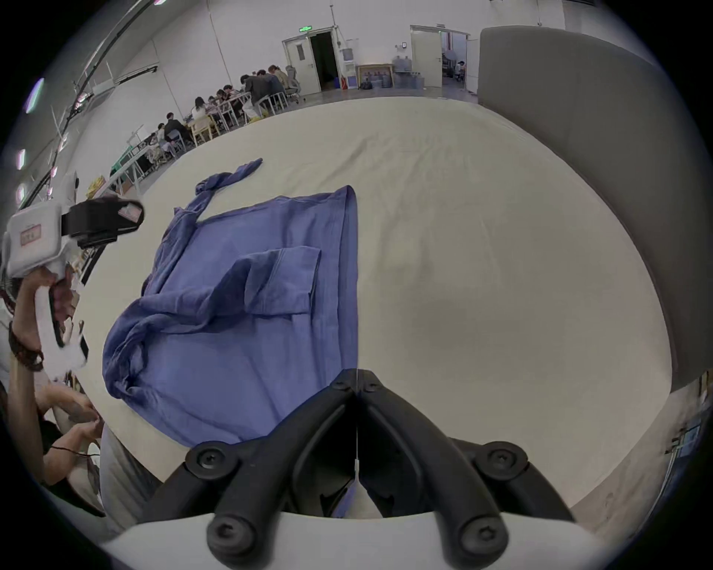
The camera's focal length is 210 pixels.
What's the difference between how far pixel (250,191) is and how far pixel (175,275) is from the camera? Just about 0.102 metres.
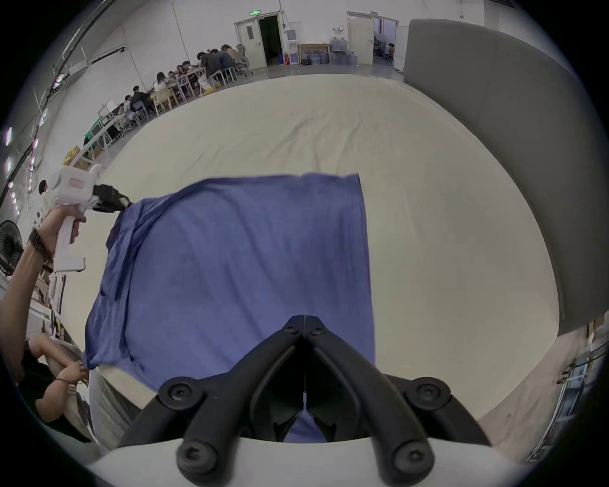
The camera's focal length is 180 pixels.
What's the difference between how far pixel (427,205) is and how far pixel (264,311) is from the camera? Just about 0.052 metres.
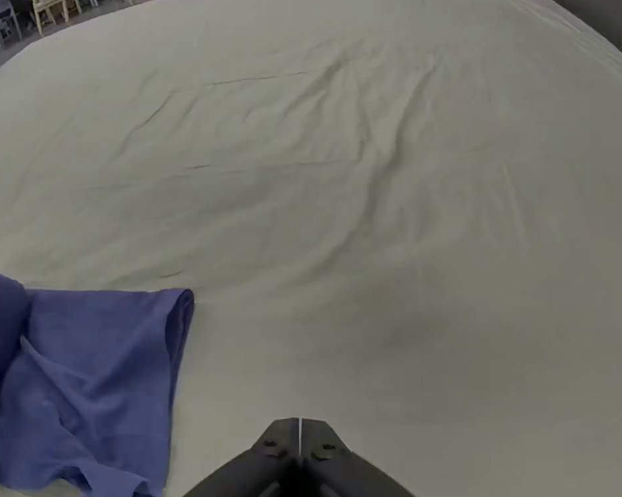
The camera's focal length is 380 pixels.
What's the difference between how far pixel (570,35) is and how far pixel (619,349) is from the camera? Just about 0.404 metres.
